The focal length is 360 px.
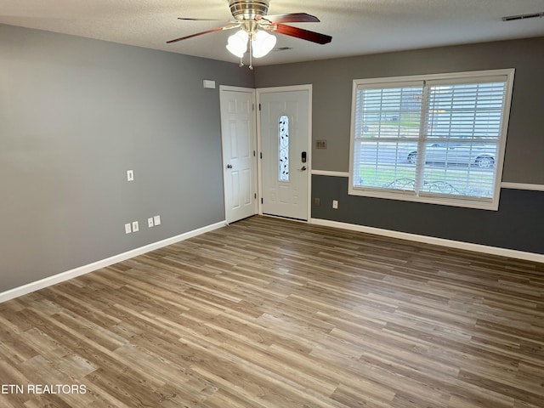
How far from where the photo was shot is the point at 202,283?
12.1 ft

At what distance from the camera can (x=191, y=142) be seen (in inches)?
195

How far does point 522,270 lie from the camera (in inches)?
153

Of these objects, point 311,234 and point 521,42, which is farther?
point 311,234

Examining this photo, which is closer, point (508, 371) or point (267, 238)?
point (508, 371)

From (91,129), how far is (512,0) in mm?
3912

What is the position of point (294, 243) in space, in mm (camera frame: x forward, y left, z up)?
(4832, -306, -537)

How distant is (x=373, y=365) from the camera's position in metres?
2.42

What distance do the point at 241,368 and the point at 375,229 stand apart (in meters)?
3.32

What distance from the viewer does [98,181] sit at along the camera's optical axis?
392 cm

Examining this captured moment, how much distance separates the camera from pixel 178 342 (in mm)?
2688

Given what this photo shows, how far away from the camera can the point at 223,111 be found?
17.5 ft

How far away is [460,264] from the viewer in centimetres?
407

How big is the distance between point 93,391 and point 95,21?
289 centimetres

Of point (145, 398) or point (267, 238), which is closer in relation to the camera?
point (145, 398)

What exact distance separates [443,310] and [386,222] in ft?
6.74

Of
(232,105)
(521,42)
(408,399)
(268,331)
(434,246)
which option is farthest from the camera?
(232,105)

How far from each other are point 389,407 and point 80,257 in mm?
3365

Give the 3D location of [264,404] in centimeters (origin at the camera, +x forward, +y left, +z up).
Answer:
(210, 4, -118)

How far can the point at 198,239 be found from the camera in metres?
5.05

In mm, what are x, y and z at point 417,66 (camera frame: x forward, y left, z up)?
(4449, -1823, 1717)

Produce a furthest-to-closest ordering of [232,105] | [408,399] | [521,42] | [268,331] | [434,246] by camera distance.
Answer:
[232,105] > [434,246] > [521,42] > [268,331] > [408,399]

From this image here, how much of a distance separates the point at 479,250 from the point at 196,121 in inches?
160
